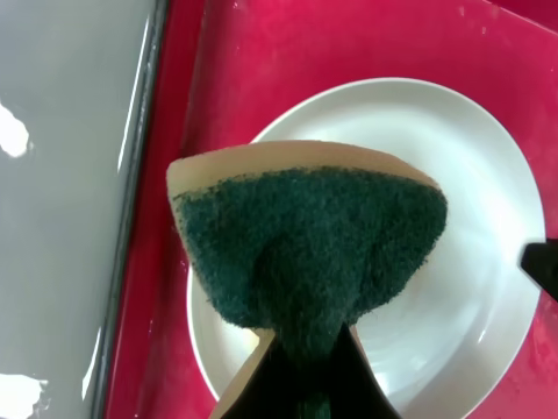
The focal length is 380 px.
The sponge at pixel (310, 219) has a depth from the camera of 7.3 cm.
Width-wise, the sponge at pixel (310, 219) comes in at 4.6 cm.
